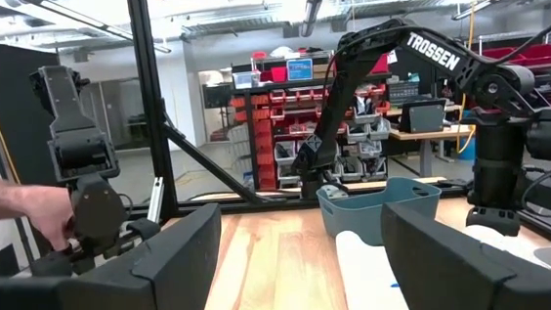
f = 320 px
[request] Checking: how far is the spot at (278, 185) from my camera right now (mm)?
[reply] 2644
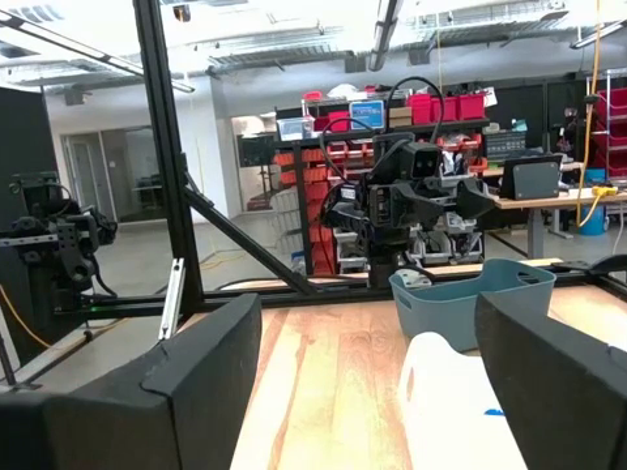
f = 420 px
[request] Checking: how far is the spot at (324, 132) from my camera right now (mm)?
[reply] 2427
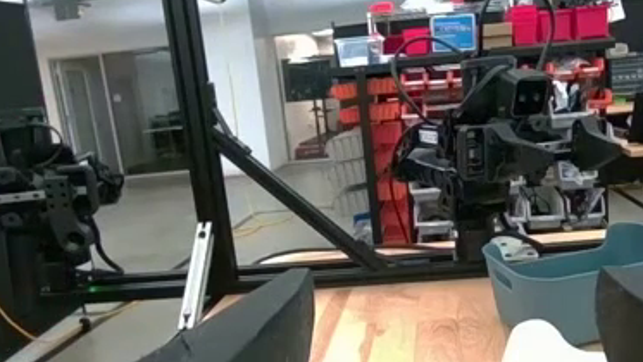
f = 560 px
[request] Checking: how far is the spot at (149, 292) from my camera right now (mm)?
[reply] 849
